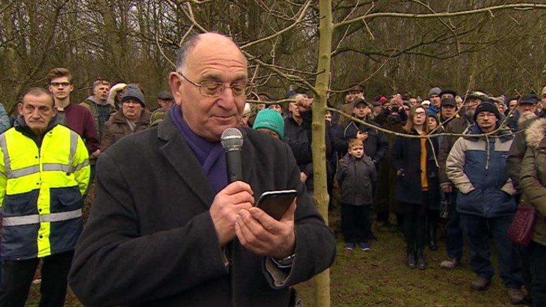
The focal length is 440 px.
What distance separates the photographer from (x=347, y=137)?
629 centimetres

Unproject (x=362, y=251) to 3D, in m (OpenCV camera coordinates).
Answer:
(1.25, 1.37, 6.23)

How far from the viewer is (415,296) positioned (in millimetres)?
4824

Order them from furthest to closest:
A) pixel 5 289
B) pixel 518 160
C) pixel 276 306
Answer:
pixel 518 160 > pixel 5 289 > pixel 276 306

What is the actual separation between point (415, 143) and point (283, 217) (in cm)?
454

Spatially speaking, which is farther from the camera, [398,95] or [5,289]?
[398,95]

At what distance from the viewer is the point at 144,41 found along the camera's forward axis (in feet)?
23.4

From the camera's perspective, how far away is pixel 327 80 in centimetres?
269

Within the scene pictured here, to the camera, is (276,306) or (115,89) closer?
(276,306)

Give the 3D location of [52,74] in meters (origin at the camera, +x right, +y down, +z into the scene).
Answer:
(-2.37, -0.86, 4.79)

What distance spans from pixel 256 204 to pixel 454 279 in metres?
4.69

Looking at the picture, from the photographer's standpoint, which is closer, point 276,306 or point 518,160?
point 276,306

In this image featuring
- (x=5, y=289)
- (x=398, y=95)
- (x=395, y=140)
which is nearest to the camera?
(x=5, y=289)

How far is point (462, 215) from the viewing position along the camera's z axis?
493 centimetres

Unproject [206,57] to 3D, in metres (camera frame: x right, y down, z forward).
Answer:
(-0.24, -0.35, 1.62)

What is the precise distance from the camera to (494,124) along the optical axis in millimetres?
4758

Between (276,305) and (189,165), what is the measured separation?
61cm

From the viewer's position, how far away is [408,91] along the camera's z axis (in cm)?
1747

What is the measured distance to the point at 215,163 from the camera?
5.43 ft

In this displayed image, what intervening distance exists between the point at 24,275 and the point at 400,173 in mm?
4227

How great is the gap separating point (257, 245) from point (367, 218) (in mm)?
5337

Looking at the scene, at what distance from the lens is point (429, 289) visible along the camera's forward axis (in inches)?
196

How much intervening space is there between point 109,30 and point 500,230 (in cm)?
728
